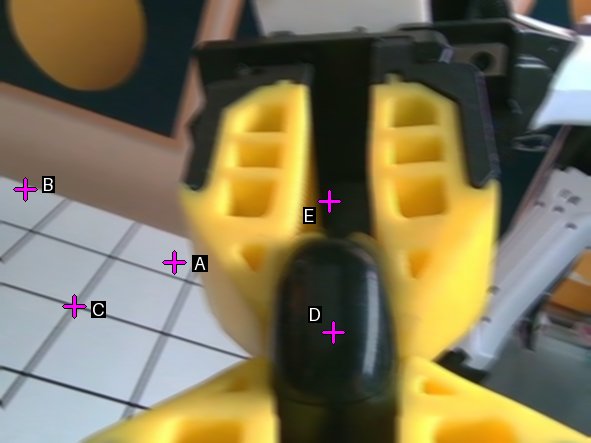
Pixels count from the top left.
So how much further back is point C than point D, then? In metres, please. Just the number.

0.493

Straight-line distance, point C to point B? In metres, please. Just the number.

0.239

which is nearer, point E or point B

point E

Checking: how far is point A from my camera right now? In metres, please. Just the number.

0.691

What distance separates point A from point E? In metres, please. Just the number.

0.561

